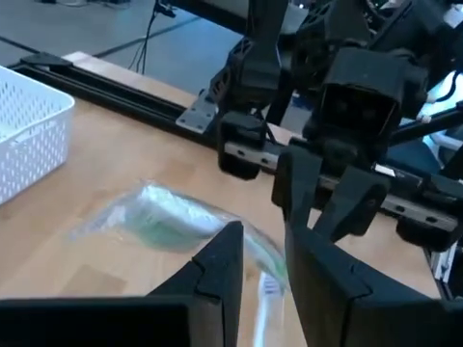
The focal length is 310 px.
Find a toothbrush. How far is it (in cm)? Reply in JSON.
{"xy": [270, 316], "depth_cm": 31.8}
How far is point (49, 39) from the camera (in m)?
2.740
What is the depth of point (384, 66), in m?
0.188
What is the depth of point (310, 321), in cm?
8.1
